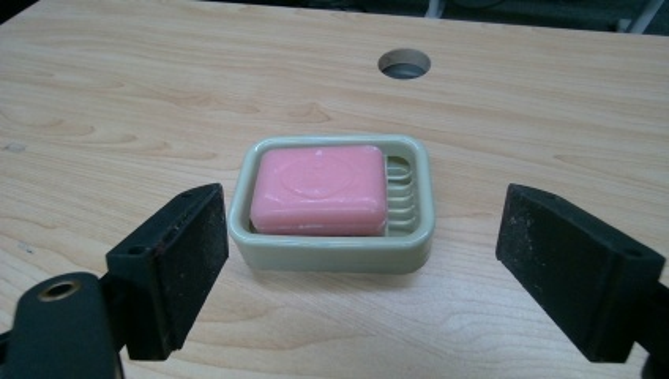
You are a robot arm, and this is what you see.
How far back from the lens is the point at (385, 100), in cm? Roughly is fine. About 30 centimetres.
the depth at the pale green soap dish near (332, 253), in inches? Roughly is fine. Its depth is about 8 inches.
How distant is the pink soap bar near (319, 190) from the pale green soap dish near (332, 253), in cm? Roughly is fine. It comes to 4 centimetres.
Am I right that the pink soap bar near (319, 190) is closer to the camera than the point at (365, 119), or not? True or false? true
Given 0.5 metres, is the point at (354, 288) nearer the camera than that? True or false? true
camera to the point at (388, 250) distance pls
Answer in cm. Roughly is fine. Roughly 19 centimetres.
